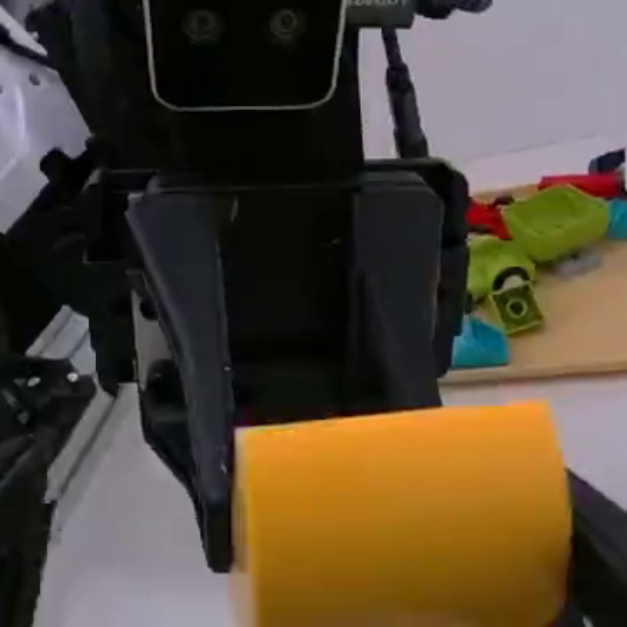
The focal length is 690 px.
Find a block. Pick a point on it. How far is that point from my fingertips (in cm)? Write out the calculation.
Where the fingertips would meet: at (263, 469), depth ≈ 9.5 cm
Block: at (404, 516), depth ≈ 6.8 cm
Ahead = object depth − fingertip depth = 6.8 − 9.5 = -2.7 cm
Right of the fingertips ≈ 1.4 cm
Down from the fingertips ≈ -0.5 cm
Distance = √(ahead² + right² + down²) = √((-2.7)² + 1.4² + (-0.5)²) = 3.1 cm
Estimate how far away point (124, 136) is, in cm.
24.8
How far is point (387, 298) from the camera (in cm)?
13.9
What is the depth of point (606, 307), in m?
0.50
